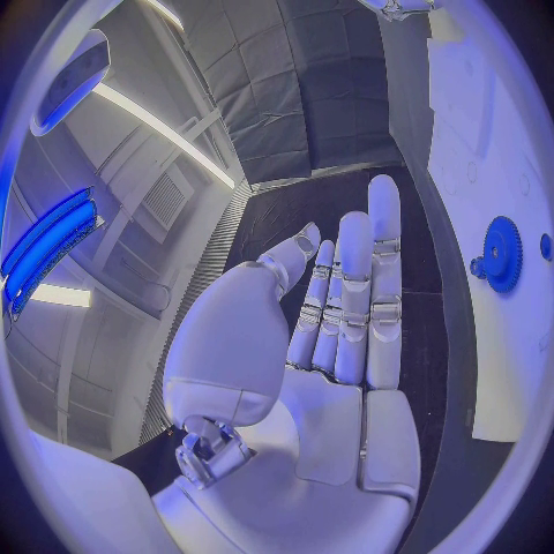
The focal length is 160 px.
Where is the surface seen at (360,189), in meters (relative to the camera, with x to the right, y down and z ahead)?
(0.512, -0.452, 0.871)

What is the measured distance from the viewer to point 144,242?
4.009 feet

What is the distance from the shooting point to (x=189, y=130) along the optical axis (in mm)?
1331

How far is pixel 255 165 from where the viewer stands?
46.55 inches

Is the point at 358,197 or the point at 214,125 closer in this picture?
the point at 358,197

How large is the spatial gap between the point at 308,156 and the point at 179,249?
4.608 ft

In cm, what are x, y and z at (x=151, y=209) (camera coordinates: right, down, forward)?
(-130.0, -55.5, 122.1)

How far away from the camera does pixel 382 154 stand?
82.7 cm

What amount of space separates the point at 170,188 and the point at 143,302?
998 millimetres

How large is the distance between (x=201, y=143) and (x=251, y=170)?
112.8 cm

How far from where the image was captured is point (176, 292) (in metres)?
1.221

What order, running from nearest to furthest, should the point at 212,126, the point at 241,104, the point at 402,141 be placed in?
the point at 402,141 < the point at 241,104 < the point at 212,126

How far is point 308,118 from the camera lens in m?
0.818

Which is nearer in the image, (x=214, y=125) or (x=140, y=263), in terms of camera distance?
(x=140, y=263)

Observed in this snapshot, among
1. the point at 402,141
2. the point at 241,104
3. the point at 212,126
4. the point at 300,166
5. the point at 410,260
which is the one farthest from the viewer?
the point at 212,126

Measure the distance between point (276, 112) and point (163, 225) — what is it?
1.390 metres

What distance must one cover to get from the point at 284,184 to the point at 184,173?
1.241 meters

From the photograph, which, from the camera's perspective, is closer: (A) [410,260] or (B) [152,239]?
(A) [410,260]

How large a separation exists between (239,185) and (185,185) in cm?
65.8

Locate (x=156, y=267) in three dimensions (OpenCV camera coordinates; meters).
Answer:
(-1.268, -0.089, 1.315)

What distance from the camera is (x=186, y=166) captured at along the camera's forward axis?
1.501 metres

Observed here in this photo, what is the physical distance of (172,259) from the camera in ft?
4.560

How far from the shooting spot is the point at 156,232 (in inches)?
51.51
